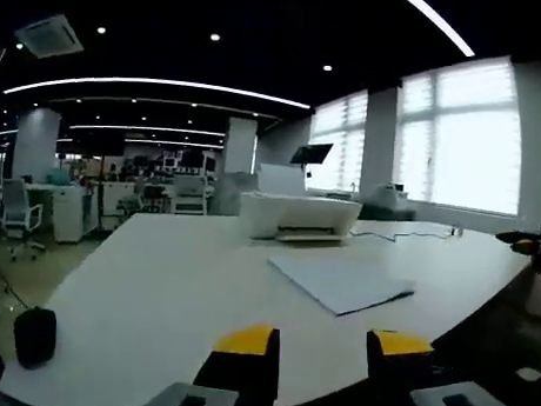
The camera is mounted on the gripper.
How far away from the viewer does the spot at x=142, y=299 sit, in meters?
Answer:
0.332 m
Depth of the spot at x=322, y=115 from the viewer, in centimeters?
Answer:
484.1 cm
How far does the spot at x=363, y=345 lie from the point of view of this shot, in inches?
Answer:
10.0 in
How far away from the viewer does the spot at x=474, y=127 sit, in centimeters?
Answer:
194.6 cm
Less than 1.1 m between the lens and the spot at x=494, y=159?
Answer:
nope
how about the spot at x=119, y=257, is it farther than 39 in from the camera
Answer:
nope
